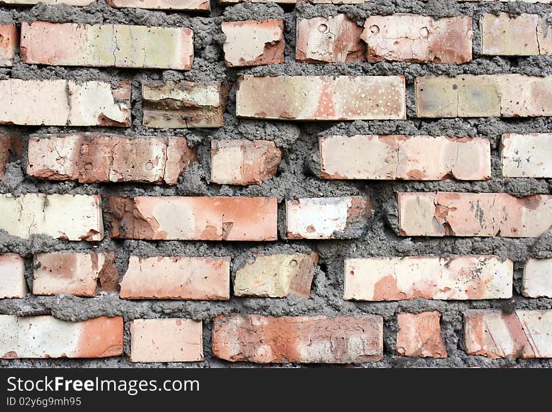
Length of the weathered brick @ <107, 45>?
about 24.9 cm
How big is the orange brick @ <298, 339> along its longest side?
about 25.1 cm
